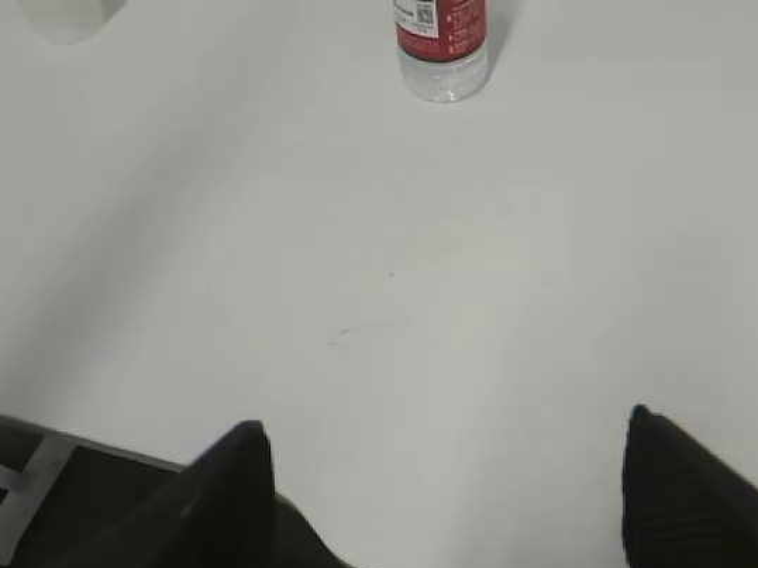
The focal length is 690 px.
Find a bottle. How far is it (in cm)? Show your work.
Pixel: (443, 45)
Endpoints: (399, 51), (486, 51)
Size in pixels = 486 - 399 = 87 px
Actual size ≈ 6.0 cm
Depth = focal length * actual size / size in pixels = 690 * 6.0 / 87 = 47.6 cm
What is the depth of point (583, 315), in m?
0.393
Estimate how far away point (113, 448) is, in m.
0.364
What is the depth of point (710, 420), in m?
0.354
